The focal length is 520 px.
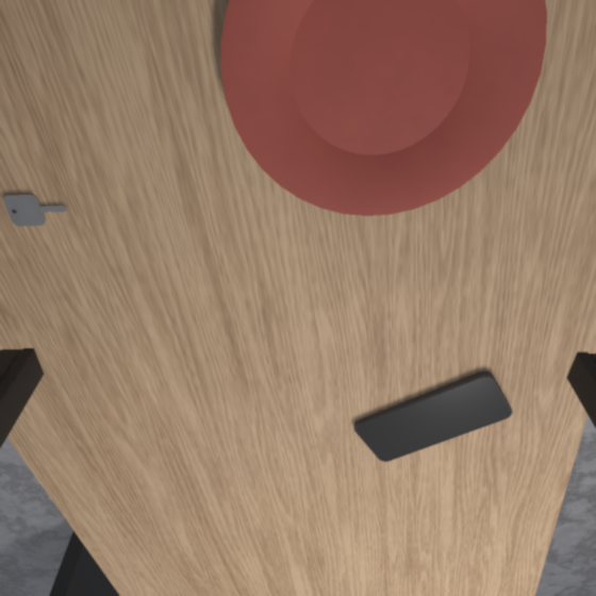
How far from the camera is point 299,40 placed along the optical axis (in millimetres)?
338

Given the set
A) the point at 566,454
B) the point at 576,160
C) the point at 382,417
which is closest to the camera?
the point at 576,160

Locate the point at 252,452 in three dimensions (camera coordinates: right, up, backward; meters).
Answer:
(-0.052, -0.178, -0.596)

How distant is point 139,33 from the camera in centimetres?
34.0

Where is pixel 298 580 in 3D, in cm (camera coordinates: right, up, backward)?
(0.1, -42.2, -77.5)

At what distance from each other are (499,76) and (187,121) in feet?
0.708

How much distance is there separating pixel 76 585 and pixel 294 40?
2.225 m

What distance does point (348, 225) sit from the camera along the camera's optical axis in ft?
1.384

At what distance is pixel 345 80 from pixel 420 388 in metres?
0.316

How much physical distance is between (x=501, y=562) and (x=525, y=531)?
0.271 ft

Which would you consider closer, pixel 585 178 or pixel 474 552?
pixel 585 178

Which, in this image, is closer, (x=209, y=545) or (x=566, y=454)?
(x=566, y=454)

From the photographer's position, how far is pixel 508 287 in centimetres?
45.8

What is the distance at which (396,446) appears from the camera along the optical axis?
575 millimetres

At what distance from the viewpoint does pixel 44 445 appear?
591 mm

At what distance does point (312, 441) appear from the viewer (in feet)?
1.915

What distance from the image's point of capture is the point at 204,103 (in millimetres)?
366
